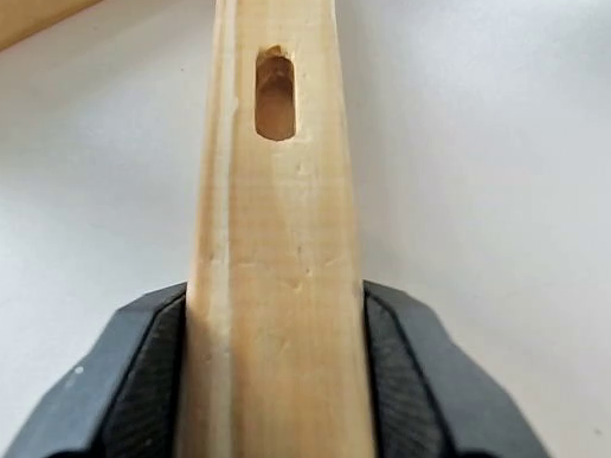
**Question:** Which one is more in the foreground, the spot at (377, 296) or the spot at (449, 263)? Reply in plain English.
**Answer:** The spot at (377, 296) is closest.

**Question:** Which one is less deep in the scene, the slotted leg seen at (271, 204) or the spot at (297, 45)? Reply in plain English.
**Answer:** That would be the slotted leg seen at (271, 204).

**Question:** What's the depth of the spot at (160, 439) in this frame? (Unit: millimeters) Roughly is fine. Reply in plain English.
**Answer:** About 63 mm from the camera.

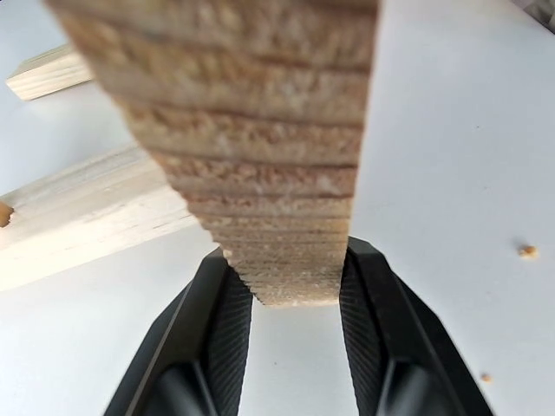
**Question:** Which one is more in the foreground, the spot at (310, 303) or the spot at (228, 103)? Reply in plain English.
**Answer:** The spot at (228, 103) is closest.

**Question:** Which one is less deep in the scene, the spot at (232, 34) or the spot at (287, 260)? Reply in plain English.
**Answer:** That would be the spot at (232, 34).

**Question:** What's the depth of the spot at (31, 76) in this frame? (Unit: millimeters) Roughly is fine. Reply in plain English.
**Answer:** About 191 mm from the camera.

